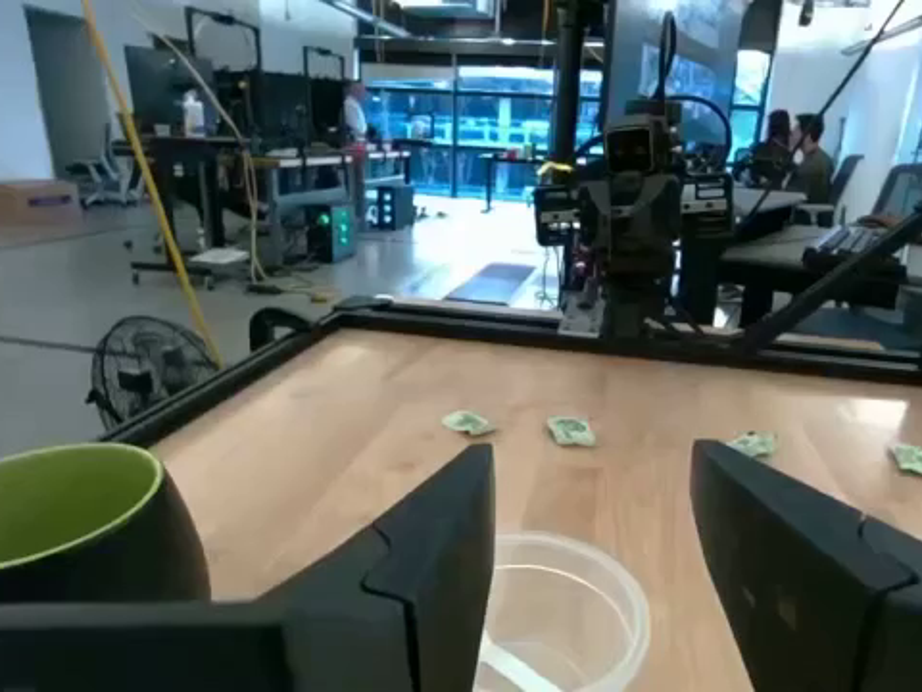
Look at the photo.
To line the gripper up with the green mug at x=54, y=527 in its own frame, it must move 10.3 centimeters down.
The gripper's remaining advance to be level with the green mug at x=54, y=527 is 12.2 centimeters.
To line up with the green mug at x=54, y=527, the gripper must shift left.
